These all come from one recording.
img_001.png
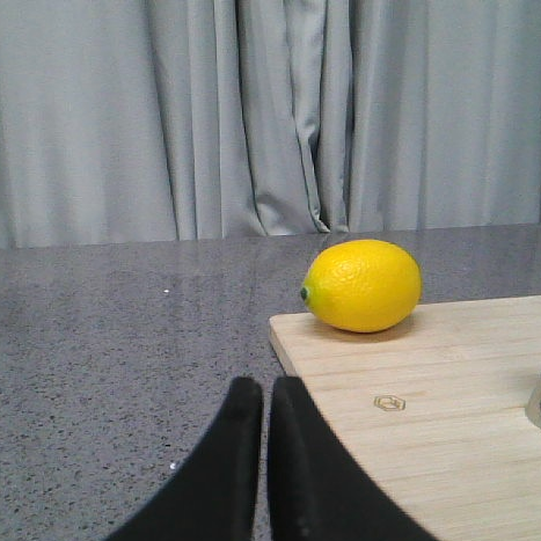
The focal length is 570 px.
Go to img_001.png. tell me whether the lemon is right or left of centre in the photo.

Right

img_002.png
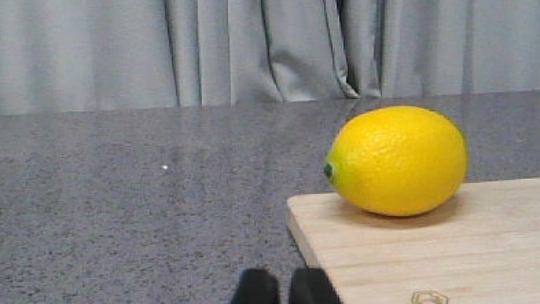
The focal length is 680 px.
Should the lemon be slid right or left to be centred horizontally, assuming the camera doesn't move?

Left

